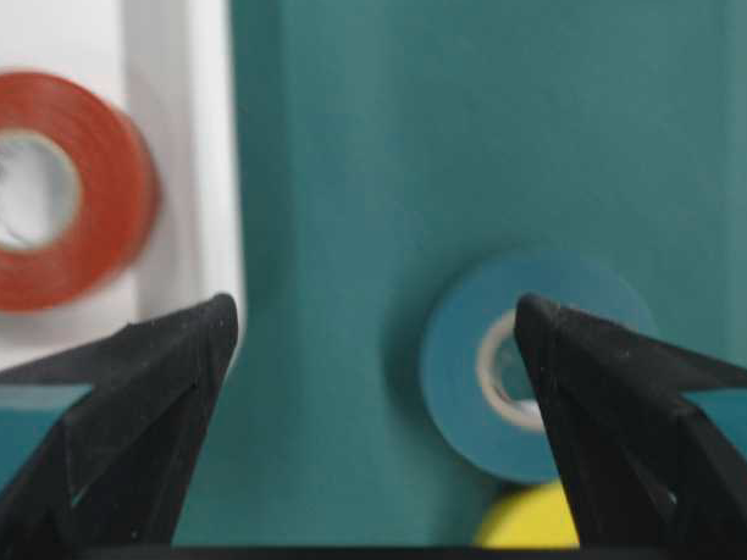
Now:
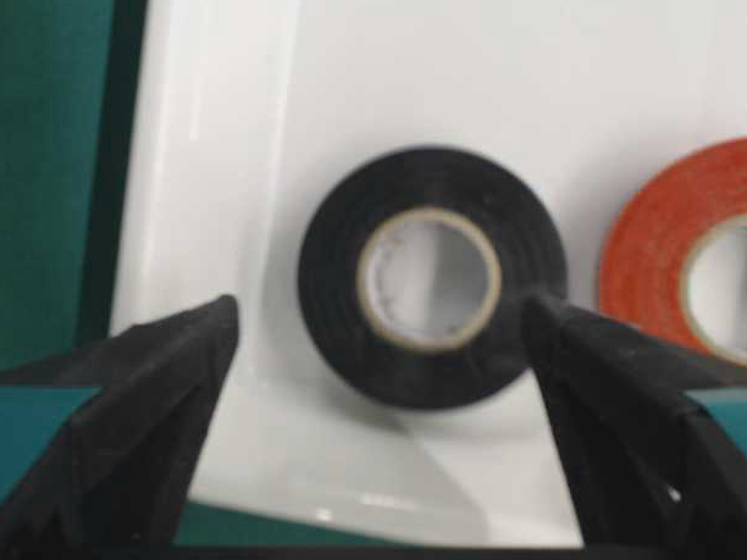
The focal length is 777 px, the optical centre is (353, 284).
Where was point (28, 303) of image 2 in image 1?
out of view
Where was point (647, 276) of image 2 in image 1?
out of view
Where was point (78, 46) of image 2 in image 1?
out of view
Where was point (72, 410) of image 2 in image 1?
on the gripper
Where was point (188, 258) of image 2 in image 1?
out of view
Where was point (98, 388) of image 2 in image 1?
on the gripper
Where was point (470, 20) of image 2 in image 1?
out of view
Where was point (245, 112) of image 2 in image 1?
out of view
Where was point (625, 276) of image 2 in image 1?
out of view
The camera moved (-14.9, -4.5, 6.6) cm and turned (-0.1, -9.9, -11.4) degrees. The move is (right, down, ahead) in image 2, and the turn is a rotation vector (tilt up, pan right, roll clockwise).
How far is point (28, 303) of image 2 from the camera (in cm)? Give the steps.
Same point in image 1: out of view, so can't triangulate
Depth by eye: about 24.0 cm
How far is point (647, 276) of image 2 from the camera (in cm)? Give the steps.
Same point in image 1: out of view, so can't triangulate
Depth by eye: about 18.7 cm
